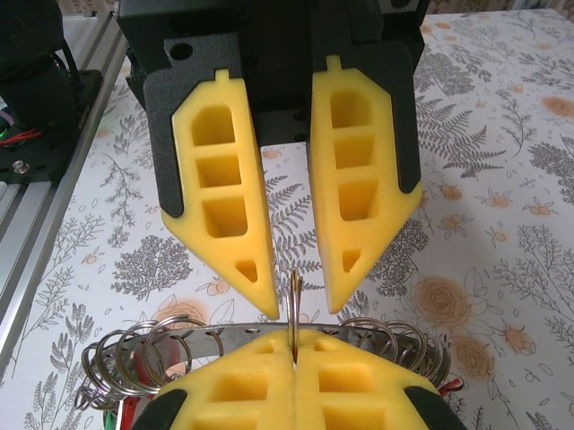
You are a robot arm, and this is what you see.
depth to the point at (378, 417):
58 mm.
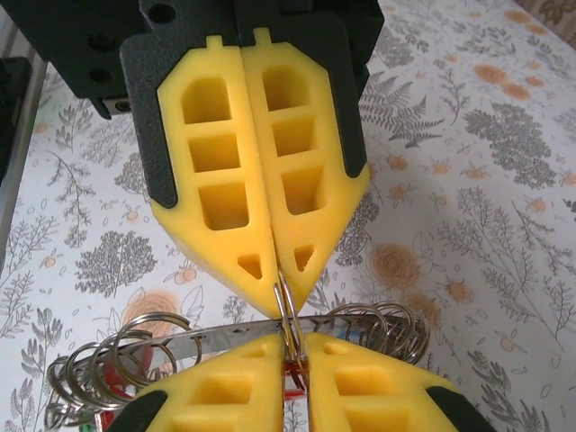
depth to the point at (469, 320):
267 mm.
